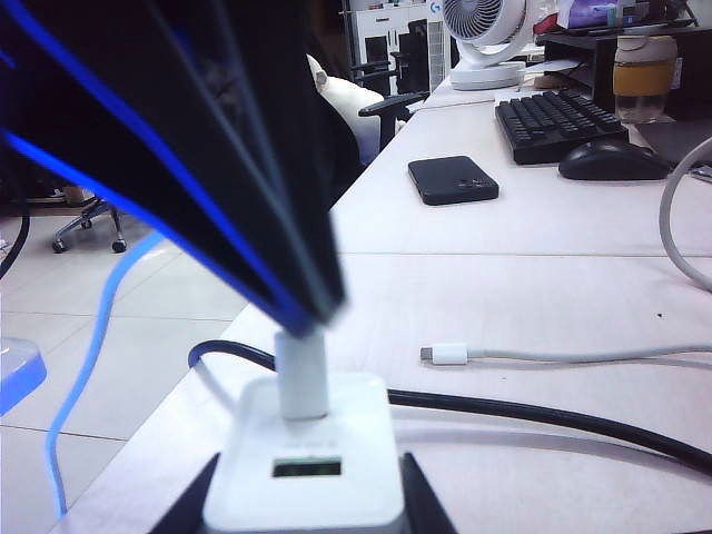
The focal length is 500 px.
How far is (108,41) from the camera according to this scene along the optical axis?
0.229 ft

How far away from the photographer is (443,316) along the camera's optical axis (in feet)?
1.11

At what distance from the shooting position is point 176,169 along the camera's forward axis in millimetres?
72

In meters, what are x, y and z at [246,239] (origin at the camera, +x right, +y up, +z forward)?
(-0.016, 0.004, 0.072)

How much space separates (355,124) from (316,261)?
172.2cm

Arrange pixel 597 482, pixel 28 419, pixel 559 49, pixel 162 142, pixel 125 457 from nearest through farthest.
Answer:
pixel 162 142, pixel 597 482, pixel 125 457, pixel 559 49, pixel 28 419

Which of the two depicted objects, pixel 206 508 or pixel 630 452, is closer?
pixel 206 508

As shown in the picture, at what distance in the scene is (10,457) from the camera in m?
1.33

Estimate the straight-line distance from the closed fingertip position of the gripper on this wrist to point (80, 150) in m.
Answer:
0.07

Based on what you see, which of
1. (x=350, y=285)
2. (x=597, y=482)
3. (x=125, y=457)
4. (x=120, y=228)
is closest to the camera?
(x=597, y=482)

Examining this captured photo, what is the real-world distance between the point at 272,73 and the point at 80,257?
2.88 metres

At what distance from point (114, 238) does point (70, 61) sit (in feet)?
9.88

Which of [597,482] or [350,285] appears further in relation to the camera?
[350,285]

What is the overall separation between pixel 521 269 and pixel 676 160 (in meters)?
0.32

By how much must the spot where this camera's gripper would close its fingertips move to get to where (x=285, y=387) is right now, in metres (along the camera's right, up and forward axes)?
(-0.006, 0.013, 0.003)

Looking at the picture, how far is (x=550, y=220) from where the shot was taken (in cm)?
47.4

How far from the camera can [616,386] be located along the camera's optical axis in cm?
26.1

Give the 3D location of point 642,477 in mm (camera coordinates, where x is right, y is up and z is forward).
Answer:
(115, -87, 209)

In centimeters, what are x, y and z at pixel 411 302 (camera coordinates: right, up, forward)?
(3.5, -2.6, 36.1)

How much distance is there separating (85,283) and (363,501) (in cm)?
252.7

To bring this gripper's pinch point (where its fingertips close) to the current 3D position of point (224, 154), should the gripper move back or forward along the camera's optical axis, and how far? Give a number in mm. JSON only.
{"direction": "back", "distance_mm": 25}

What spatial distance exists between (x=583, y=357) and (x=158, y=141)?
0.27 m

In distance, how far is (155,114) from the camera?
7.0 centimetres

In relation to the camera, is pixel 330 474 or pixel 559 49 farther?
pixel 559 49

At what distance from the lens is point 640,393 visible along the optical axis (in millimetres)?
255

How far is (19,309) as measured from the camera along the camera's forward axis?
209.9cm

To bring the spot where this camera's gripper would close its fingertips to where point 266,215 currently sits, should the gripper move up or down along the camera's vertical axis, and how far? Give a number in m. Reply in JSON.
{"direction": "up", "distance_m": 0.044}
